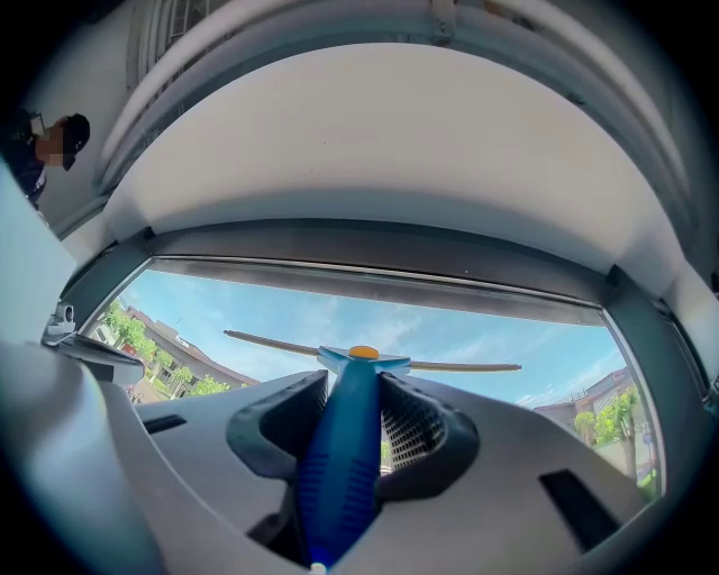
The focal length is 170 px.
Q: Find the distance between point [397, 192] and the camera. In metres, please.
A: 0.26 meters, roughly.
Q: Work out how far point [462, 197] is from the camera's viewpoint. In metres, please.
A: Looks like 0.24 meters.
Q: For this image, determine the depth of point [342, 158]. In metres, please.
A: Roughly 0.23 meters from the viewpoint.
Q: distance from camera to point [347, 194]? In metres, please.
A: Maybe 0.27 meters.
